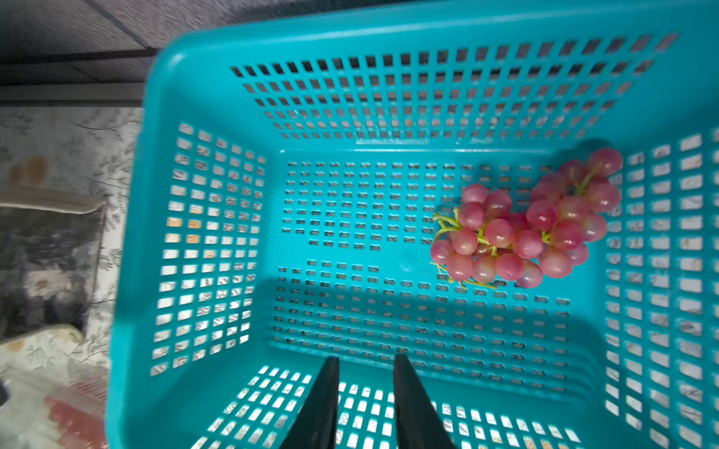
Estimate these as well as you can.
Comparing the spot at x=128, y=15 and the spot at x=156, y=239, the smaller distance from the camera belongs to the spot at x=156, y=239.
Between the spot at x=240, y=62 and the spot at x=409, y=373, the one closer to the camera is the spot at x=409, y=373.
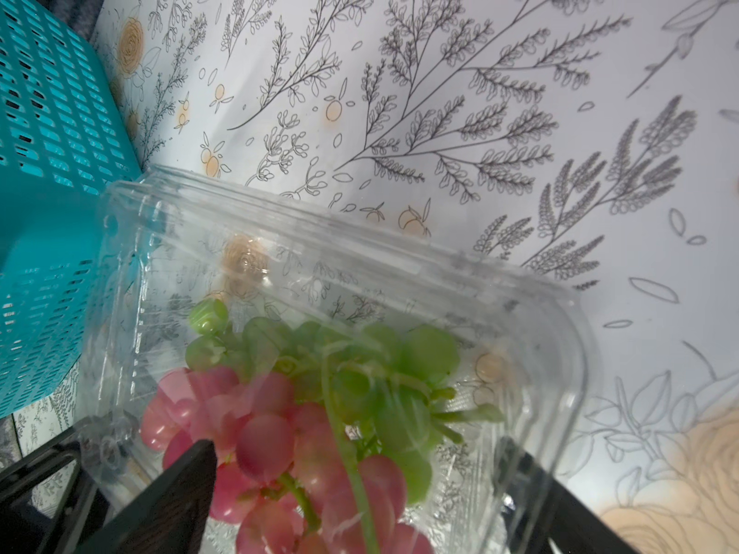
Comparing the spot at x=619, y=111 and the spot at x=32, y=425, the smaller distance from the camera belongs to the spot at x=619, y=111.
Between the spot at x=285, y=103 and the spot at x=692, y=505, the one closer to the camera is the spot at x=692, y=505.
